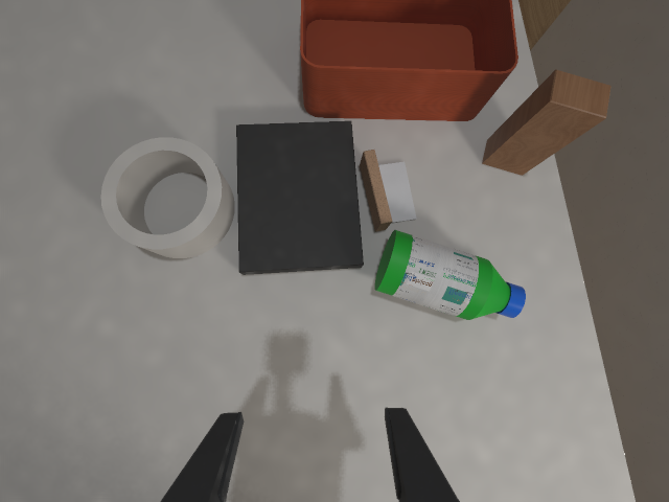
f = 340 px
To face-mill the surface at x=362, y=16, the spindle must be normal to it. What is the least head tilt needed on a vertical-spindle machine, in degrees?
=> approx. 88 degrees
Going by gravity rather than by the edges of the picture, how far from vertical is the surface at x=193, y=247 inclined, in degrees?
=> approx. 0 degrees
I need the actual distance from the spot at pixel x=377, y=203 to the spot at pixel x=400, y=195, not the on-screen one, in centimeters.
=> approx. 5 centimeters
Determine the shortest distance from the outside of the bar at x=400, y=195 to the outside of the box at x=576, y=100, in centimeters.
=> approx. 8 centimeters
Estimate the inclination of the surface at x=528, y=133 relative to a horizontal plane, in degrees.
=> approx. 90 degrees
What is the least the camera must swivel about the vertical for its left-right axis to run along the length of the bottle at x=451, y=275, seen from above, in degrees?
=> approx. 18 degrees
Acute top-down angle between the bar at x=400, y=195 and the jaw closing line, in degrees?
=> approx. 82 degrees
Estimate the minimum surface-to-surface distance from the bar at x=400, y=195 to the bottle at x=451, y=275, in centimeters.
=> approx. 2 centimeters
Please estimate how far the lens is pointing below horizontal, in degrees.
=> approx. 79 degrees
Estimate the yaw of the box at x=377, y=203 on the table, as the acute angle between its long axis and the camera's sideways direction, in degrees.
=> approx. 78 degrees
